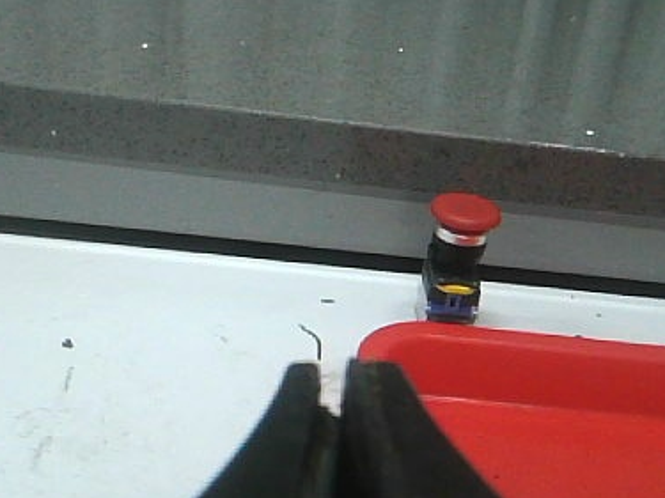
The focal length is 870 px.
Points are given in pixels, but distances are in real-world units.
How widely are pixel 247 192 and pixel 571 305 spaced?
0.703 feet

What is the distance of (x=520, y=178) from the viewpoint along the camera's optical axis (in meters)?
0.528

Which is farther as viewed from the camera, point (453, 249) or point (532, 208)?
point (532, 208)

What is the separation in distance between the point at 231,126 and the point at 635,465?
287mm

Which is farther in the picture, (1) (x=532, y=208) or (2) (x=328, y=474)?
(1) (x=532, y=208)

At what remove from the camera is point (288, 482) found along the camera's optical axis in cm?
8.7

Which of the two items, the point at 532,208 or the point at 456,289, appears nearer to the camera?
the point at 456,289

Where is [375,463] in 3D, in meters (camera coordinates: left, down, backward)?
(-0.005, 0.023, -0.095)

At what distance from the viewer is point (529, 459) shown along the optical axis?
1.317 ft

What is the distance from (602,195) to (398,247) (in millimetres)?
130

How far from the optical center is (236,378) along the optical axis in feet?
1.434

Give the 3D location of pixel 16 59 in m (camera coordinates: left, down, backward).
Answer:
(0.197, -0.119, -0.547)

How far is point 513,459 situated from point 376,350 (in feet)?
0.261

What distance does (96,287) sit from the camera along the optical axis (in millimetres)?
500

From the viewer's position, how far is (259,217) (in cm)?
55.1

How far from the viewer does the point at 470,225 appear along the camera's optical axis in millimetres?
456

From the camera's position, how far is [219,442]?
0.392m

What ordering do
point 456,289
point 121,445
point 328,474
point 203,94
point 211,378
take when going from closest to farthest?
point 328,474 → point 121,445 → point 211,378 → point 456,289 → point 203,94

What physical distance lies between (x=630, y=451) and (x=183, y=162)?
0.977 feet

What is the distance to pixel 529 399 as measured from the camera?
1.433 feet

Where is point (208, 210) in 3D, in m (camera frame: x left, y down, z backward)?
(0.078, -0.025, -0.549)

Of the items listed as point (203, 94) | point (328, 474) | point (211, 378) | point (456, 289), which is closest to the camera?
point (328, 474)

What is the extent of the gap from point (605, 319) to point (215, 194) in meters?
0.252
